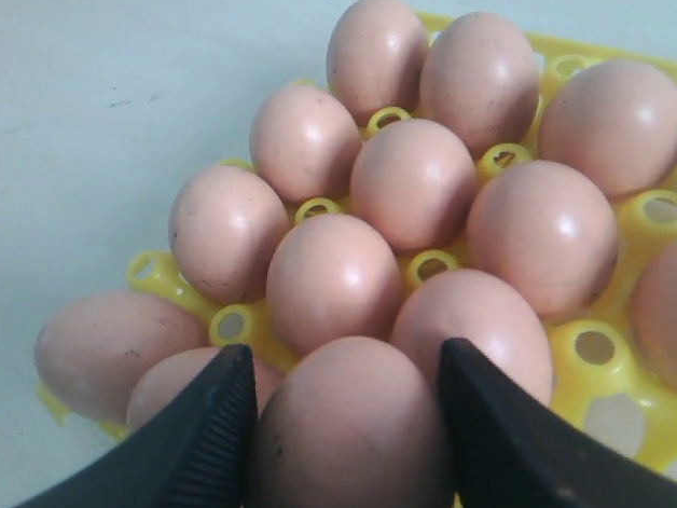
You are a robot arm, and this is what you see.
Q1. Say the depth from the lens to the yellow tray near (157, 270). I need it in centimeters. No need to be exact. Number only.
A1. 19

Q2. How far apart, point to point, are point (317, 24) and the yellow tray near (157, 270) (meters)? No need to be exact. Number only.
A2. 0.19

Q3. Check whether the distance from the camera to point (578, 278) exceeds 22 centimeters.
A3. No.

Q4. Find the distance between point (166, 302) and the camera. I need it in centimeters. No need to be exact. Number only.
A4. 18

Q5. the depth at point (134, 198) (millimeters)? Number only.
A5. 270

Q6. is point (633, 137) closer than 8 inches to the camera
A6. Yes.

